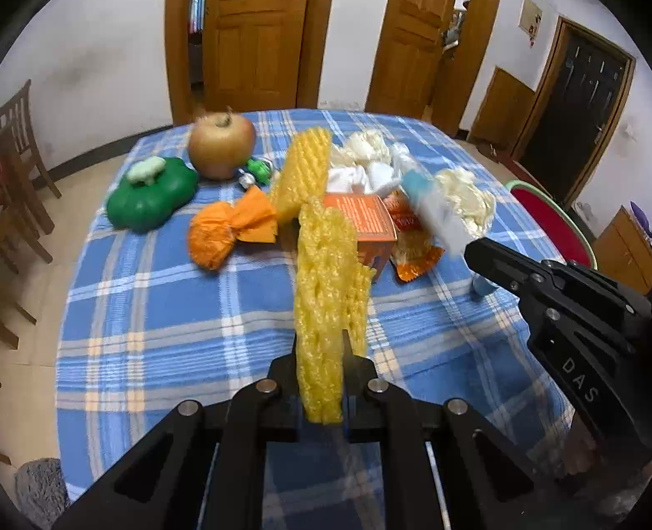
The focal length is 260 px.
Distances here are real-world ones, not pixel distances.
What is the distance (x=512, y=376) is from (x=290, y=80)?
78.16 inches

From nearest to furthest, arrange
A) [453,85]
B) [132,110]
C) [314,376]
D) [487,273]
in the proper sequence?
[314,376] → [487,273] → [132,110] → [453,85]

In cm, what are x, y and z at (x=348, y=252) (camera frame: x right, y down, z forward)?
(0.8, -0.5, 9.3)

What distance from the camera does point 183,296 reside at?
14.8 cm

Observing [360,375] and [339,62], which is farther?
[339,62]

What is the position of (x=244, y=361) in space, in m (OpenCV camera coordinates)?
(-0.045, 0.053, 0.130)

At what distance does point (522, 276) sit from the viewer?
0.322ft

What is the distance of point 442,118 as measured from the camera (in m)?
1.959

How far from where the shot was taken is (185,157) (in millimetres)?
256

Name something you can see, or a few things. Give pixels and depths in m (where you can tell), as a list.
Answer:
- green pumpkin-shaped container (151, 197): 0.172 m
- orange paper ball (214, 239): 0.158 m
- blue checked tablecloth (181, 308): 0.143 m
- orange sachet (412, 245): 0.178 m
- apple (221, 145): 0.194 m
- yellow foam fruit net (325, 295)

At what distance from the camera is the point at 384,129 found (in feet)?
1.202

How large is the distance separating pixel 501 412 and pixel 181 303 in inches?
8.85

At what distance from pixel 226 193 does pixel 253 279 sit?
0.337 feet

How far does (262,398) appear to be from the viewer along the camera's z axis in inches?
2.69

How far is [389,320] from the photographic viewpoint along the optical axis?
0.519 ft

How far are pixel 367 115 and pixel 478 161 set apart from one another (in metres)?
1.954

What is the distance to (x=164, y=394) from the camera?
0.108m

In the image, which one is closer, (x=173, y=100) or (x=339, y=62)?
(x=173, y=100)
